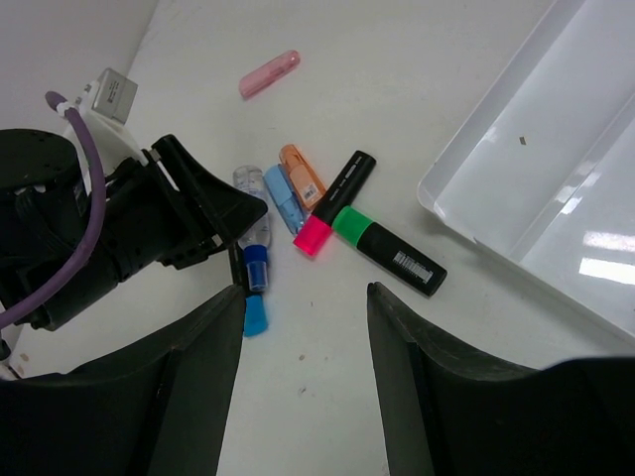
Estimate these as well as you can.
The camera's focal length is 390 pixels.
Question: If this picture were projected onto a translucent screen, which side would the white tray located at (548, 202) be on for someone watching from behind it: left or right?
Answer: Left

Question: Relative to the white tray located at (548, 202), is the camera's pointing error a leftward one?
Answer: Yes

